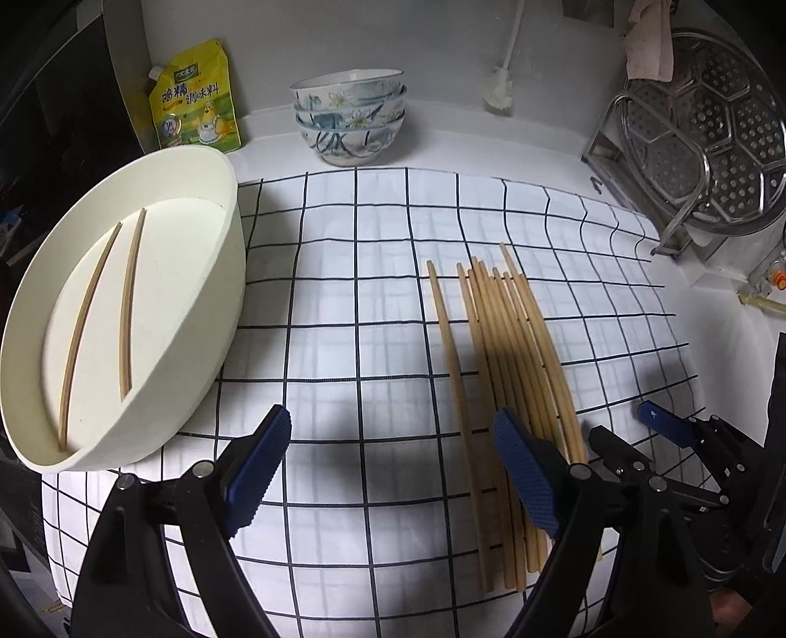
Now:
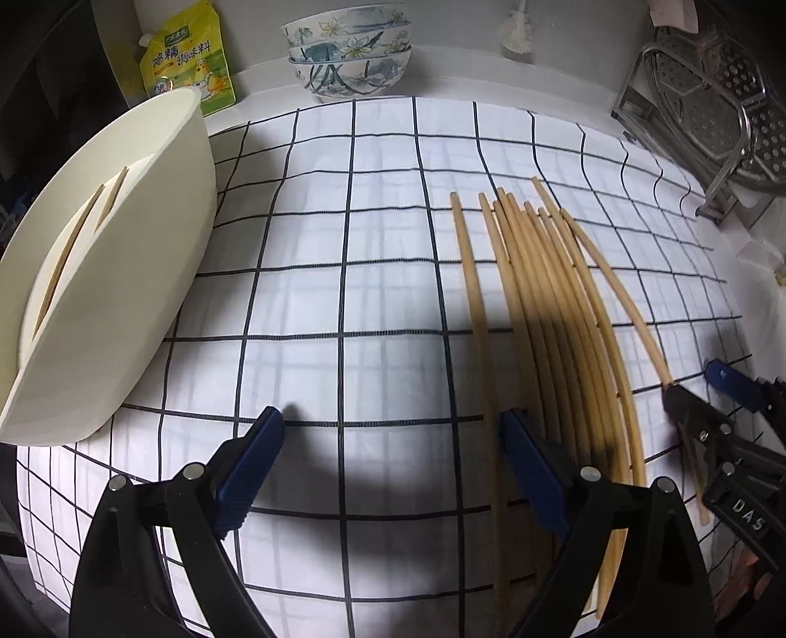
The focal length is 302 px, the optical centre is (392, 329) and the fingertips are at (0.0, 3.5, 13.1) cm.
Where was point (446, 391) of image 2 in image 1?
[433, 417]
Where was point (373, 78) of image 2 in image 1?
[371, 145]
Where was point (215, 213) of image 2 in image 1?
[245, 272]
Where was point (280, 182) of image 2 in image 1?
[297, 247]
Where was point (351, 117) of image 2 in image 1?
[354, 185]
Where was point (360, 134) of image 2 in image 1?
[361, 204]
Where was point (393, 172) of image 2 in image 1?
[389, 242]
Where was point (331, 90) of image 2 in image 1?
[334, 153]
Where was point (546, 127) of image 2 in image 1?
[516, 194]
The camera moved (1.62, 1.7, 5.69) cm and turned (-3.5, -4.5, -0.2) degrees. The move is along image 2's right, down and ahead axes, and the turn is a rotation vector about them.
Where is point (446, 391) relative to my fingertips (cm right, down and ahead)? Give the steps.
In image 1: (433, 417)
Lens distortion: small
With the camera's turn undone = (433, 417) rotated by (3.5, 4.5, 0.2) degrees = (456, 399)
Parallax in x = 456 - 446 = 10 px
Pixels from centre = 456 - 392 = 64 px
Depth = (focal length * move right - pixels from centre * move ahead) / parallax = (302 * 1.62 - 64 * 5.69) / 10 = (489.24 - 364.16) / 10 = 125.08 / 10 = 12.5 cm
Right of the camera = (x - centre x) * depth / focal length = (446 - 392) * 12.5 / 302 = 2.2 cm
Down from the camera = (y - centre y) * depth / focal length = (391 - 329) * 12.5 / 302 = 2.6 cm
From the fingertips = (right, down, depth) - fingertips = (2.2, 2.6, 12.5) - (0.0, 3.5, 13.1) = (2.2, -0.9, -0.6) cm
Between the fingers? maybe
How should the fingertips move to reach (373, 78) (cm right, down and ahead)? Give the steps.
In image 1: (371, 145)
Lens distortion: too large to triangulate
Depth by eye: about 19.2 cm
Right of the camera: about -1.7 cm
Down from the camera: about -21.6 cm
From the fingertips = (right, down, depth) - fingertips = (-1.7, -21.6, 19.2) - (0.0, 3.5, 13.1) = (-1.7, -25.1, 6.1) cm
Between the fingers? no
